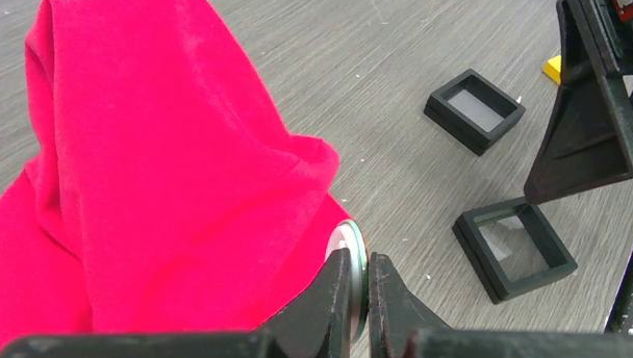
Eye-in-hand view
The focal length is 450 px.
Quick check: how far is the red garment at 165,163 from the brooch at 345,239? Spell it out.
Twelve centimetres.
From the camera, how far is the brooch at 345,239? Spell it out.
Fifteen centimetres.
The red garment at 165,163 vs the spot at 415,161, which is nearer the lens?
The red garment at 165,163.
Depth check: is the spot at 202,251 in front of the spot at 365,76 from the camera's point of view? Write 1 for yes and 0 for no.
1
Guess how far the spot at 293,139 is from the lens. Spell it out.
Thirty-three centimetres.
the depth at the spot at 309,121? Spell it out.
Forty centimetres.
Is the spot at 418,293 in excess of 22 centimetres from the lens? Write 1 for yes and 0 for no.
1
